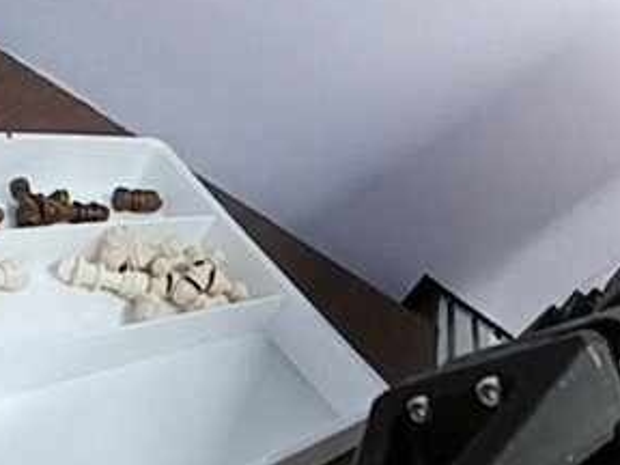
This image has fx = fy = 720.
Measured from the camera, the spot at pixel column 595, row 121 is 24.1 in away.
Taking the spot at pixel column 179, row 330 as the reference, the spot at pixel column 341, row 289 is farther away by 7.7 in.
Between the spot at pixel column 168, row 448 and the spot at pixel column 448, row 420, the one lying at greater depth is the spot at pixel column 168, row 448.
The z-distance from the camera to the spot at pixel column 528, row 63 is 23.9 in.
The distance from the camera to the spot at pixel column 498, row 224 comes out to 26.2 in.
